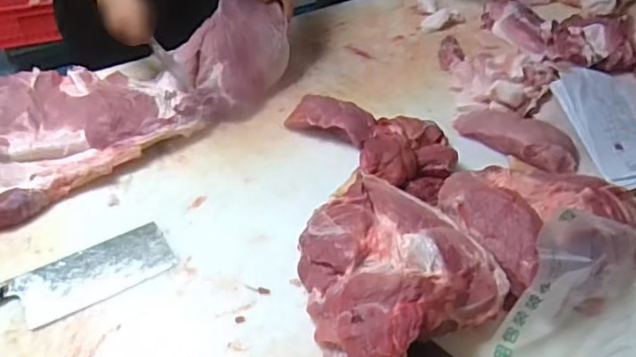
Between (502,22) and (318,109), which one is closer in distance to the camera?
(318,109)

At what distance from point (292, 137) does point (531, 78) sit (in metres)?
0.528

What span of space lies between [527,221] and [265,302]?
41.3 cm

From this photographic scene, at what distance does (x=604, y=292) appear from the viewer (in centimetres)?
88.3

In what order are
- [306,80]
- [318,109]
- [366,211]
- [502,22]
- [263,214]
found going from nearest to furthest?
[366,211] < [263,214] < [318,109] < [306,80] < [502,22]

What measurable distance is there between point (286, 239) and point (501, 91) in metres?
0.550

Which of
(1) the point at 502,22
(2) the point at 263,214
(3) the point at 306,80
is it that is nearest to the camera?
(2) the point at 263,214

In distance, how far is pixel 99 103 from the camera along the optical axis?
113.6cm

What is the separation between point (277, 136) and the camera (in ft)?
3.779

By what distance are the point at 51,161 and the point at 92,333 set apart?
38.9cm

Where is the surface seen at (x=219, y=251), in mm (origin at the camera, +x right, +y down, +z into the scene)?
(-161, 121, 960)

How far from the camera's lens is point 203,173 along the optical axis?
108.7 cm

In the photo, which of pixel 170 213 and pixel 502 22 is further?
pixel 502 22

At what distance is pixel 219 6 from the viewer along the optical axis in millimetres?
1221

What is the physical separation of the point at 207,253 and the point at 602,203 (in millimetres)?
639

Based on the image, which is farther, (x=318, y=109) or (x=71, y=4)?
(x=71, y=4)

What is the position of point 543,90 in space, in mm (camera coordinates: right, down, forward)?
(475, -187, 1227)

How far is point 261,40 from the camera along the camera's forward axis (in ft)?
3.996

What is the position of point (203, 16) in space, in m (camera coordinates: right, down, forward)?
(-0.240, -0.340, 1.226)

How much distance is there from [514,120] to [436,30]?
391 millimetres

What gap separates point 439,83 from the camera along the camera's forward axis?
127.5 cm

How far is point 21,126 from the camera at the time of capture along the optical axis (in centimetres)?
114.0

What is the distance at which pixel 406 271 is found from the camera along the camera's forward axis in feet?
2.644
